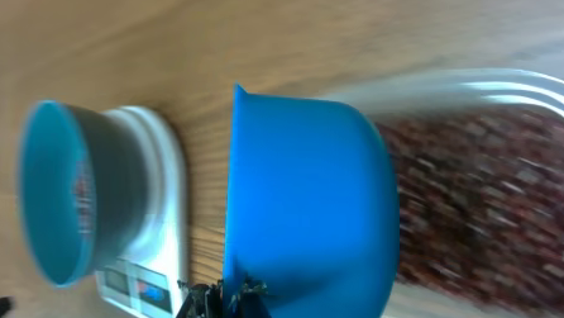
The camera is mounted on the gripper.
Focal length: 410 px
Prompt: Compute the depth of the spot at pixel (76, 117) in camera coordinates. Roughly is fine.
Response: 0.32 metres

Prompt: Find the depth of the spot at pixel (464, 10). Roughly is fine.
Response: 0.24 metres

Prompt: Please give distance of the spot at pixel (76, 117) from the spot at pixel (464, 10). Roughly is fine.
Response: 0.28 metres

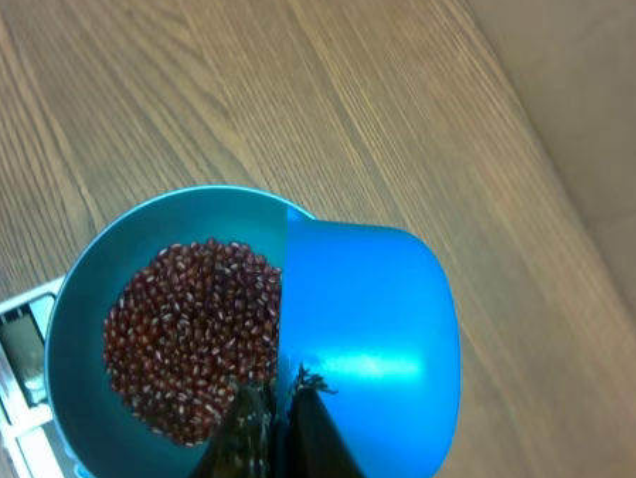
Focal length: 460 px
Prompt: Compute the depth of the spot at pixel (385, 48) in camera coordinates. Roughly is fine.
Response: 0.40 metres

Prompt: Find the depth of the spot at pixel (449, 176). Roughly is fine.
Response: 0.40 metres

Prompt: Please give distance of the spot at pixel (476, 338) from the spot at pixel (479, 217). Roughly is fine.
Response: 0.10 metres

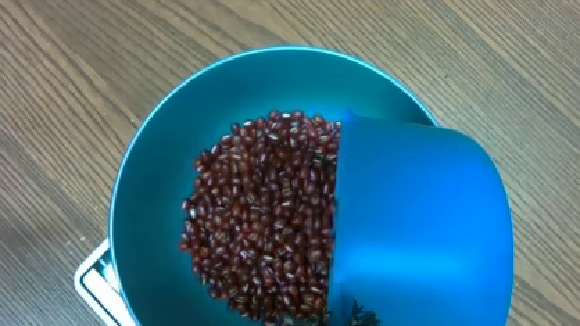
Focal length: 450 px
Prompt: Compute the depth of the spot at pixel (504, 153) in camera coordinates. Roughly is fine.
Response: 0.30 metres

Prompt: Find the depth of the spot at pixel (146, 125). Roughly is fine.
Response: 0.22 metres

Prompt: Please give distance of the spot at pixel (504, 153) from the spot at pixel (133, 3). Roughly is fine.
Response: 0.28 metres

